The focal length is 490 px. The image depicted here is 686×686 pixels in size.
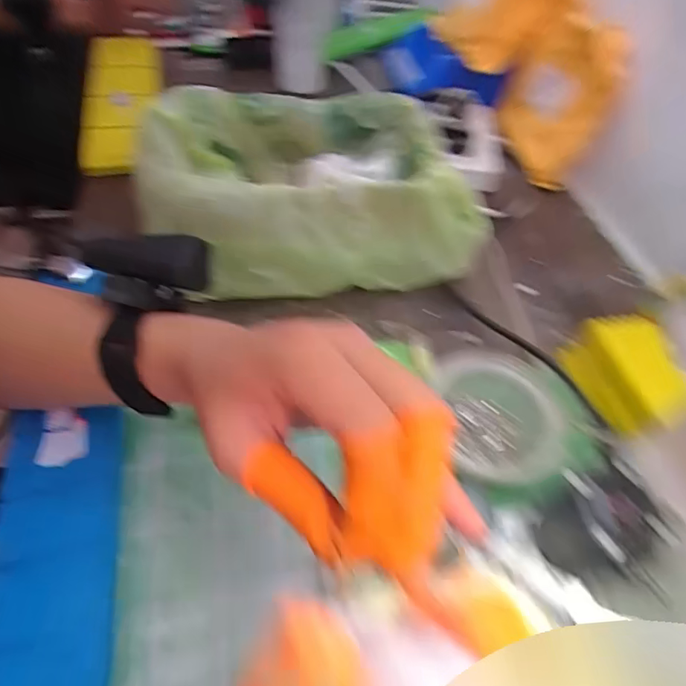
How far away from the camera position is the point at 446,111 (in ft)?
2.045

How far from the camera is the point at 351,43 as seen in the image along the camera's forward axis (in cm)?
82.1

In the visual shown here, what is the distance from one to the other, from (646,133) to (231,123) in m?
0.451

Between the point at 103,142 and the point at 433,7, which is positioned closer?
the point at 103,142

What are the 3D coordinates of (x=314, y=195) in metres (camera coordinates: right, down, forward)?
(-0.023, -0.120, 0.395)

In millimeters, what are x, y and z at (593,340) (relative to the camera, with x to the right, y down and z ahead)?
(207, -2, 403)

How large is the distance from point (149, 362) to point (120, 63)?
2.309ft

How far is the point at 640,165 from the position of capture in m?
0.573

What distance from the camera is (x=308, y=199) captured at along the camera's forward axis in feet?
1.304

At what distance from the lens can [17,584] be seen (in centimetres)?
28.0

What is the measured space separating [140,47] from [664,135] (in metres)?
0.729

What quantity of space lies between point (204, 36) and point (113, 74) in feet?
0.632

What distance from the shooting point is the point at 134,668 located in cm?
27.7

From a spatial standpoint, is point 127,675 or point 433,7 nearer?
point 127,675

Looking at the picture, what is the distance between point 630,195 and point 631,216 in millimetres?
33

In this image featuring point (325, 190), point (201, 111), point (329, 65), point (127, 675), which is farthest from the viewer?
point (329, 65)

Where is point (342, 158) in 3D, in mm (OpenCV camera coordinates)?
(0, -182, 482)

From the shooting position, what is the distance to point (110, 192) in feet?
2.114

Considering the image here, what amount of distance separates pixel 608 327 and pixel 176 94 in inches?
17.70

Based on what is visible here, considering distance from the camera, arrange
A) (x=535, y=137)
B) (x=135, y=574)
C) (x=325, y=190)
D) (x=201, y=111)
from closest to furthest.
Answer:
(x=135, y=574), (x=325, y=190), (x=201, y=111), (x=535, y=137)

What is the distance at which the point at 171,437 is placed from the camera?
0.360m

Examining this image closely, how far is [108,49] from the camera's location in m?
0.756

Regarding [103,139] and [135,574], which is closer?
[135,574]
